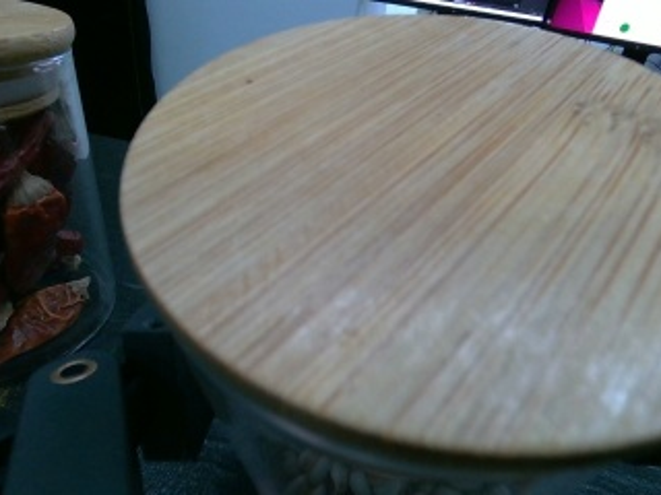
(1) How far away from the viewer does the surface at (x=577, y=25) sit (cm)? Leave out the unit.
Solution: 135.3
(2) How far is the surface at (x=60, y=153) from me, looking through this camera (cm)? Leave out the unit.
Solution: 11.8
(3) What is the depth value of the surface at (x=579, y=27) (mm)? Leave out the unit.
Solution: 1356
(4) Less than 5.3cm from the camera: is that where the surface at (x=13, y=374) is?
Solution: no
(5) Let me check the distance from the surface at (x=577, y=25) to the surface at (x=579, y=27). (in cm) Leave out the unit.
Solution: 1.0
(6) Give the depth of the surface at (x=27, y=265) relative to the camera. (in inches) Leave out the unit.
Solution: 4.8
